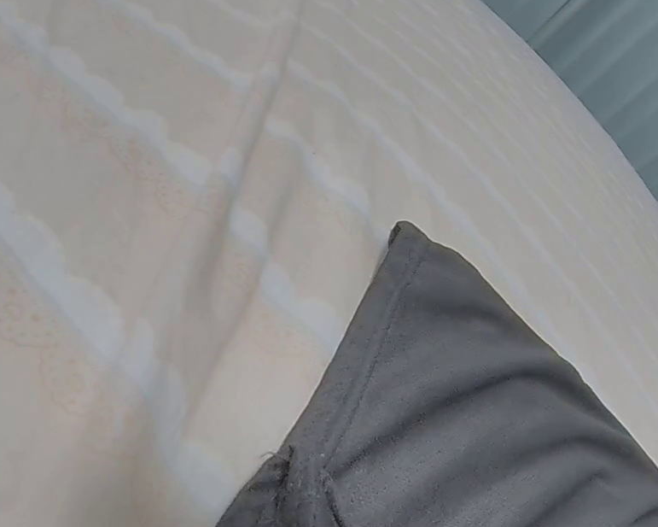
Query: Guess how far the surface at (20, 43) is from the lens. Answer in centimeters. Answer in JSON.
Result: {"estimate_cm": 18.4}
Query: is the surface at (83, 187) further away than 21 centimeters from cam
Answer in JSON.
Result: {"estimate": false}
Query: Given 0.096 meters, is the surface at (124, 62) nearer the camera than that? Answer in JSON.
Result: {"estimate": false}
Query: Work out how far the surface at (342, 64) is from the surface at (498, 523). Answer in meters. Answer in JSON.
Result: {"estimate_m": 0.314}
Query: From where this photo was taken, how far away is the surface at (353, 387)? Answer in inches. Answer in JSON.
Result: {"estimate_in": 6.3}
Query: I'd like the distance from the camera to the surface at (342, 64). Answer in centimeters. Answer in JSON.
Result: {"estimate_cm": 33.7}
